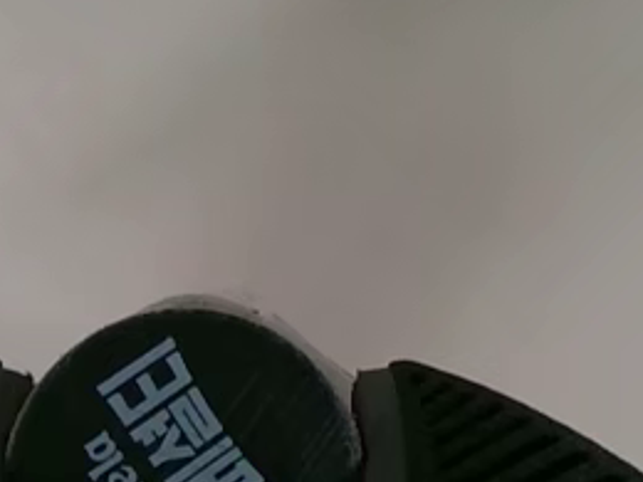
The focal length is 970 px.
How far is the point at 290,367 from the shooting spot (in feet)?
0.353

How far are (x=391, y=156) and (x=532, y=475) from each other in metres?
0.259

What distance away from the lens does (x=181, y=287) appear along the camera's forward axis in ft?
1.065

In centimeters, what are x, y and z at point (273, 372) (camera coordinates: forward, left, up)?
(10.7, 0.5, -1.5)

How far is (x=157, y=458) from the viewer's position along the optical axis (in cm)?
10.3

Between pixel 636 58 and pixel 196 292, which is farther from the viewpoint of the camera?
pixel 636 58

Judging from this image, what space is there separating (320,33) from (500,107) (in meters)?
0.073

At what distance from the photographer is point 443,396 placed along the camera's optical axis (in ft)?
0.375

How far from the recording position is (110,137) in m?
0.348

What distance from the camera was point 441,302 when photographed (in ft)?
1.079

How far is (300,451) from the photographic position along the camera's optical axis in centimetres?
10.4

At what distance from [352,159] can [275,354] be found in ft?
0.809

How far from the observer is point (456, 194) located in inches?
13.67

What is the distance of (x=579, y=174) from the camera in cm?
35.4

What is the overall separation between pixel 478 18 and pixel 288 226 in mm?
116

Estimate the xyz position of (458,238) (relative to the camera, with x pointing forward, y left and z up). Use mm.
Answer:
(340, -47, 0)

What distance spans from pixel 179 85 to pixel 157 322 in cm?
26.2

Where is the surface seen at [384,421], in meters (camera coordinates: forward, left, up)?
(0.110, -0.007, -0.021)

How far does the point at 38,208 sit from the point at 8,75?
5.8 cm

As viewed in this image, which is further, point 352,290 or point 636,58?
point 636,58
